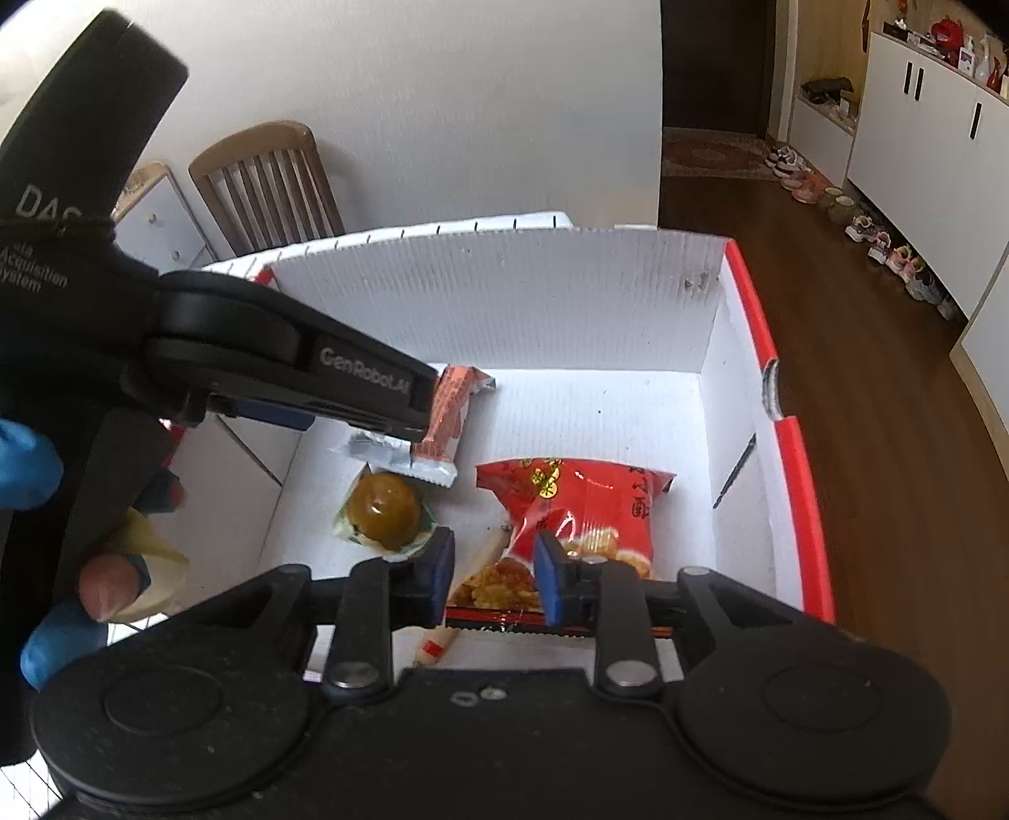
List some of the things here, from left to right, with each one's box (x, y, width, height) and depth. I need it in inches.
1. white drawer cabinet: [116, 167, 97, 106], 35.8 in
2. wooden chair: [189, 120, 156, 135], 38.9 in
3. white cardboard box: [259, 226, 574, 443], 11.0 in
4. orange snack wrapper: [344, 365, 151, 122], 9.7 in
5. red snack bag: [476, 459, 198, 118], 7.3 in
6. shoe: [774, 148, 31, 29], 68.9 in
7. shoe: [781, 169, 29, 23], 67.3 in
8. shoe: [792, 172, 37, 32], 64.3 in
9. shoe: [845, 215, 33, 28], 55.5 in

